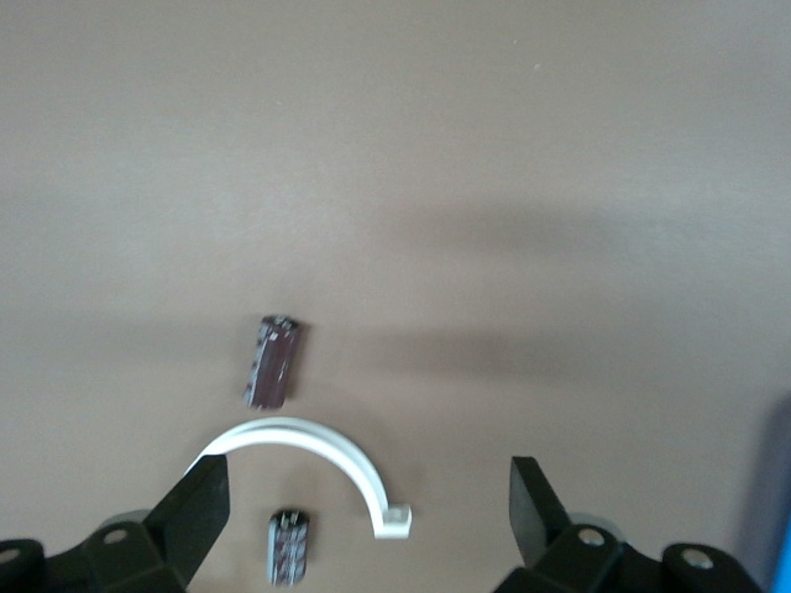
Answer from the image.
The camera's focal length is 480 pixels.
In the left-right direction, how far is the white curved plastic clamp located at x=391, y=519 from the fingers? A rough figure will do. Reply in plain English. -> 4 millimeters right.
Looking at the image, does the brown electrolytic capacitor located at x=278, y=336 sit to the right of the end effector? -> Nope.
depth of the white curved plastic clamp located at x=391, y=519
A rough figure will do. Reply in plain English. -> Roughly 359 millimeters.
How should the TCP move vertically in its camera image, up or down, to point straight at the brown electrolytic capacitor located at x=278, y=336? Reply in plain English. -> Go up.
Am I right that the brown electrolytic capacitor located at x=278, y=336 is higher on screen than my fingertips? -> Yep.
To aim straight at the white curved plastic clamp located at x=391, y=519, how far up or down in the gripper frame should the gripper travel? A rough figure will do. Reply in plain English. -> Jog 118 millimeters down.
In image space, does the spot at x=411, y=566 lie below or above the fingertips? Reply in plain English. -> In the photo, the spot at x=411, y=566 is below the fingertips.
